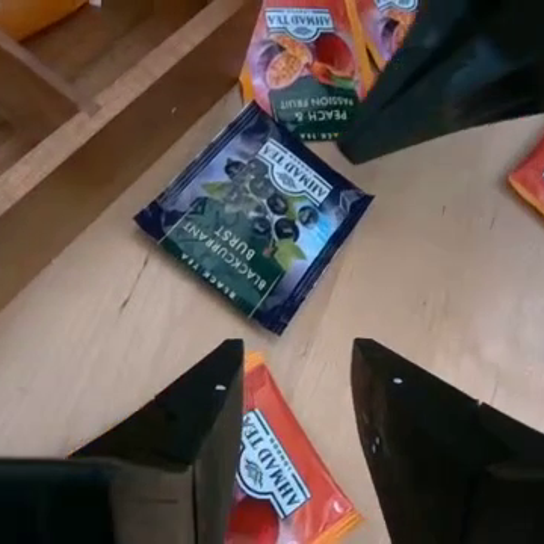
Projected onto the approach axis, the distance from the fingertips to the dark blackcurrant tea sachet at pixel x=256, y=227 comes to 8.0 centimetres.
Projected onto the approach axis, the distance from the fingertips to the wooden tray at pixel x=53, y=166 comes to 2.9 centimetres.
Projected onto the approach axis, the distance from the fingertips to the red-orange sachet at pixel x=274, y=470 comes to 2.7 centimetres.
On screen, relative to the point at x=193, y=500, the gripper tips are higher.
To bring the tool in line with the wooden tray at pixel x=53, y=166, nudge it left.
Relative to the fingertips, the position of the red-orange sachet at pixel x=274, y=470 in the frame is lower.
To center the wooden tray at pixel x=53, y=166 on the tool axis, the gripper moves 5.7 centimetres left and 3.9 centimetres up.
